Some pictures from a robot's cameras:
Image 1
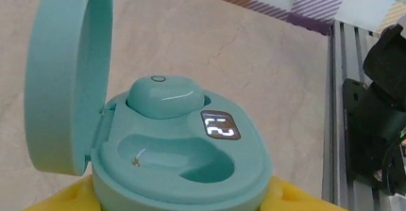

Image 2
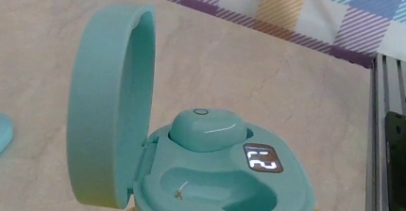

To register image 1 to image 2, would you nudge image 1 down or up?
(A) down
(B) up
A
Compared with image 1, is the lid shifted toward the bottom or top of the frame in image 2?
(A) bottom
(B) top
A
